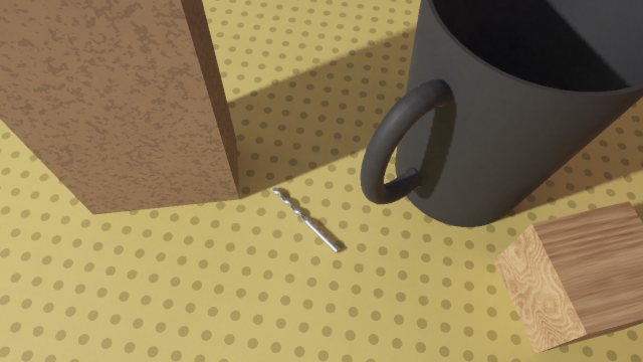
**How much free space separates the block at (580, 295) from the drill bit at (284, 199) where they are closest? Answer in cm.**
8.0

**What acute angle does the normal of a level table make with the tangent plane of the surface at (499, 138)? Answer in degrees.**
4

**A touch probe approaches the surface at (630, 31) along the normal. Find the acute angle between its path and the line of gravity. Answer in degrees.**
86

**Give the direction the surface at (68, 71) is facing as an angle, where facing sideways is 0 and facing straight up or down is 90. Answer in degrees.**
0

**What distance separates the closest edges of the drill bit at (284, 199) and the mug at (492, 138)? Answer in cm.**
3.4

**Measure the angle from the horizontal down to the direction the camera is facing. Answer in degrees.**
61

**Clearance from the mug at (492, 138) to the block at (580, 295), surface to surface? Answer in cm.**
1.6

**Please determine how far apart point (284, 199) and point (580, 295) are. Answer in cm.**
14.4

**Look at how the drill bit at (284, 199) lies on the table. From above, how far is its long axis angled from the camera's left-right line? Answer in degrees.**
46

